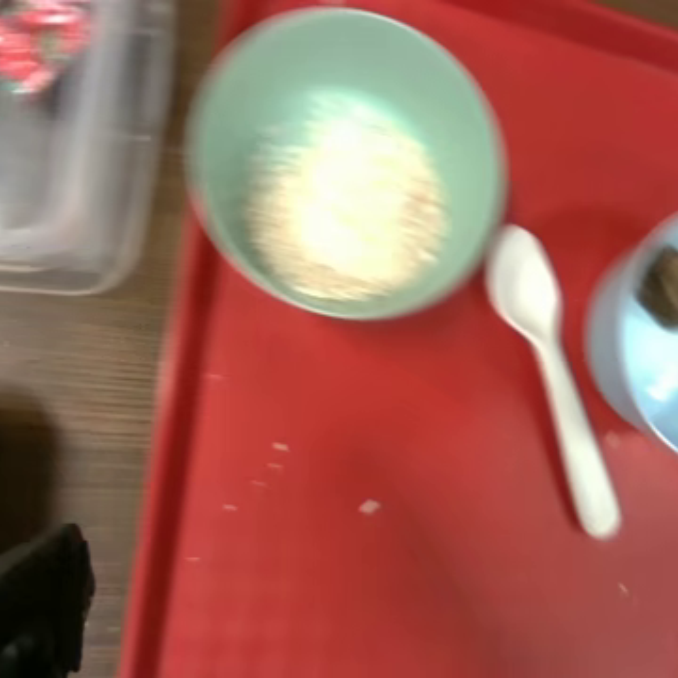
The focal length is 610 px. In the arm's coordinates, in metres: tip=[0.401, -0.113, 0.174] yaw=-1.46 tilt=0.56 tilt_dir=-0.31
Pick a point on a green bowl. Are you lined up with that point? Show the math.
Green bowl: pixel (313, 53)
Where the gripper would land: (286, 435)
Gap right in the picture ≈ 0.004 m
Gap up in the picture ≈ 0.156 m
Picture right, in the arm's axes = (cos(yaw), sin(yaw)) = (cos(-1.46), sin(-1.46)) = (0.111, -0.994)
Picture up, in the arm's axes = (-sin(yaw), cos(yaw)) = (0.994, 0.111)
Move = gap right * picture right + gap up * picture up = 0.004 * (0.111, -0.994) + 0.156 * (0.994, 0.111) = (0.156, 0.013) m
New position = tip + move = (0.401, -0.113) + (0.156, 0.013) = (0.557, -0.100) m
Length of the move = sqrt(0.156^2 + 0.013^2) = 0.157 m
Lined up (within 0.02 m)? 0.157 >= 0.02, so no
